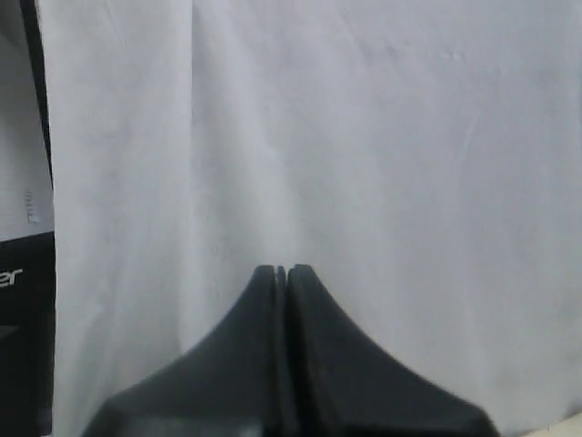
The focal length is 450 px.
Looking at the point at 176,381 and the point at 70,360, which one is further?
the point at 70,360

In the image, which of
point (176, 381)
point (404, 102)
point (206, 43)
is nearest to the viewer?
point (176, 381)

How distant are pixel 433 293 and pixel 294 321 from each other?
842 mm

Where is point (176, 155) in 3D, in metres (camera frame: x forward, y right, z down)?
(0.703, -0.176, -0.067)

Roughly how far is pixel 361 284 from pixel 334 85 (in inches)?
14.17

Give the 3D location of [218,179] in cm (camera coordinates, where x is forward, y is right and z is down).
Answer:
(74.5, -11.8, -3.1)

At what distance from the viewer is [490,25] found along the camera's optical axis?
2.827 feet

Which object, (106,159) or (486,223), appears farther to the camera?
(486,223)

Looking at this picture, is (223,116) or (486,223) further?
(486,223)

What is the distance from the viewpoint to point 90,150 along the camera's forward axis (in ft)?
2.18

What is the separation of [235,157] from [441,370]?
57.1cm

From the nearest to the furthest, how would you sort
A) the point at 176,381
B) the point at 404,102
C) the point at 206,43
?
the point at 176,381
the point at 206,43
the point at 404,102

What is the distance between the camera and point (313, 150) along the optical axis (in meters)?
0.78

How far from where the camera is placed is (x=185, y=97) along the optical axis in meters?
0.68

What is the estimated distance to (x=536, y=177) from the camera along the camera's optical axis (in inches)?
36.34

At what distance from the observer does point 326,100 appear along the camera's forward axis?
773mm

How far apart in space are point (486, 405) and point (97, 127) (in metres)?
0.88

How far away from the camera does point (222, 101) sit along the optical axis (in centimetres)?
70.3

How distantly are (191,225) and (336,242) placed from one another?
260 millimetres

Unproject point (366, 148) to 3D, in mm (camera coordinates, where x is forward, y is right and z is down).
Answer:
(817, 142, -90)

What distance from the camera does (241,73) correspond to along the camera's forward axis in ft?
2.32

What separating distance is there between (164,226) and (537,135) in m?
0.75

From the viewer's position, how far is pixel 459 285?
88.6cm
